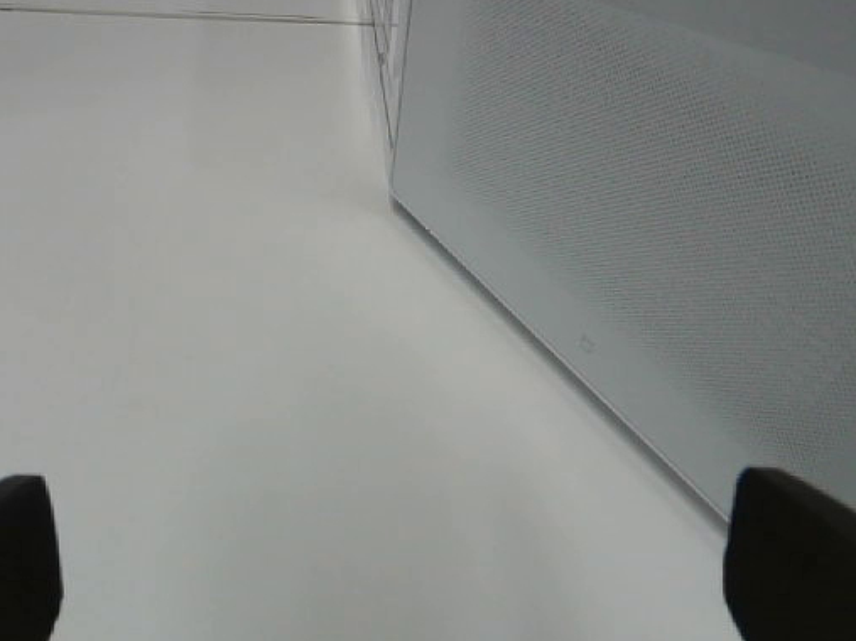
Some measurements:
Query: Find: distance between gripper tips and the microwave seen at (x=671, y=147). I need it in cm. Return JSON.
Result: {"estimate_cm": 24.3}
